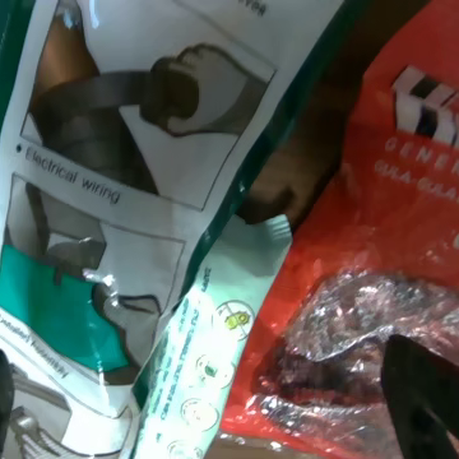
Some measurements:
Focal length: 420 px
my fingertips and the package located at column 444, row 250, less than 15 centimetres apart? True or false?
true
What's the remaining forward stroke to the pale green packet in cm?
2.8 centimetres
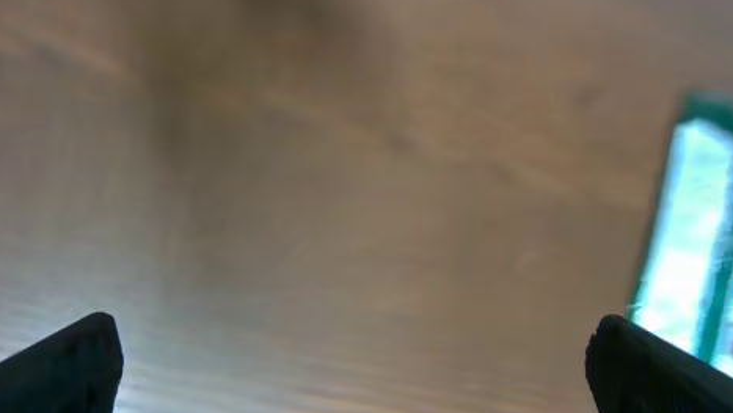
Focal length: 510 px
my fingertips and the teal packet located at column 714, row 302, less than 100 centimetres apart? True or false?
true
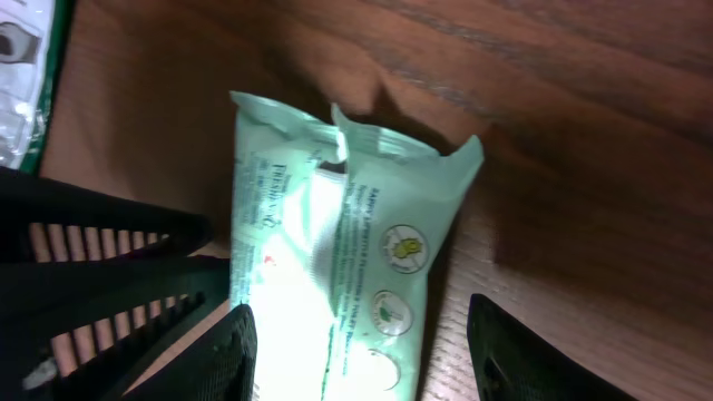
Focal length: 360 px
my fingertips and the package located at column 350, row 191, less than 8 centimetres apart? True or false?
true
